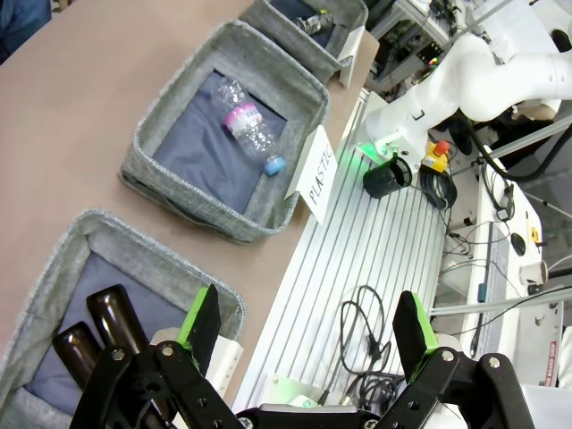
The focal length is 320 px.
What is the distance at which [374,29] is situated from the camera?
159.3 cm

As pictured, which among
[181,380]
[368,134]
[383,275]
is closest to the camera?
[181,380]

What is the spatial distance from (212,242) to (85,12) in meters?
0.494

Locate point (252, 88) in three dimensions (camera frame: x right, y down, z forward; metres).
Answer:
(-0.058, -0.229, 0.533)

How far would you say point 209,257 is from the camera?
0.452 metres

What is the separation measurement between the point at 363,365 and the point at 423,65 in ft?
7.230

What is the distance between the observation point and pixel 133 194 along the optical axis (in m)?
0.420

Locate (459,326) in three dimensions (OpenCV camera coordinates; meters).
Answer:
(0.477, 0.294, 0.768)

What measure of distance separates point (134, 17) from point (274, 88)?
1.002 ft

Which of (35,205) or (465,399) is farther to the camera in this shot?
(35,205)

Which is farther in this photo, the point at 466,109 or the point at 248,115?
the point at 466,109

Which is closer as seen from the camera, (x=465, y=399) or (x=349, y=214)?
(x=465, y=399)

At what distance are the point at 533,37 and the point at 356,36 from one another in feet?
5.537

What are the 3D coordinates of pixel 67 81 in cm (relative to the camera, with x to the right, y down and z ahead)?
(-34.4, -21.6, 39.6)

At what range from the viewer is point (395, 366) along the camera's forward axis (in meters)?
0.729

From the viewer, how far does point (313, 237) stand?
707 mm

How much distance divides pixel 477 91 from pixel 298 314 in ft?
1.968

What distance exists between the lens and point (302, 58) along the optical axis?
1.848ft

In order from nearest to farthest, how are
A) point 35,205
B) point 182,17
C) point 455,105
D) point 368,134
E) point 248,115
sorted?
point 35,205, point 248,115, point 182,17, point 455,105, point 368,134

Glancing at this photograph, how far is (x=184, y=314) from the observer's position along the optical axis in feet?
1.331

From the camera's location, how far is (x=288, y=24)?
1.660 feet

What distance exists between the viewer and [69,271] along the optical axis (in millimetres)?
324

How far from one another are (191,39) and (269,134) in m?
0.247
